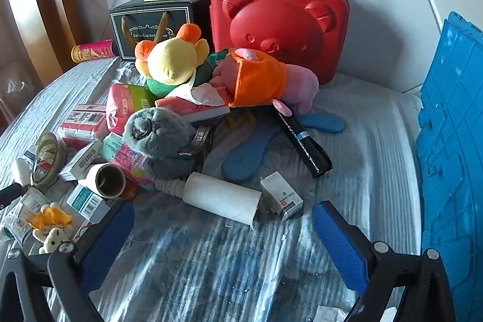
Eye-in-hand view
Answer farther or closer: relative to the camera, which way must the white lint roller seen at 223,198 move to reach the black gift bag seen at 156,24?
farther
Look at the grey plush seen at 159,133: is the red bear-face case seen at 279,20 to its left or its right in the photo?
right
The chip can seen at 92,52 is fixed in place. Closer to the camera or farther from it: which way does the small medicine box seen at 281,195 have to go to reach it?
farther
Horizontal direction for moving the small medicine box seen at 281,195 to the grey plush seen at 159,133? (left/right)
left
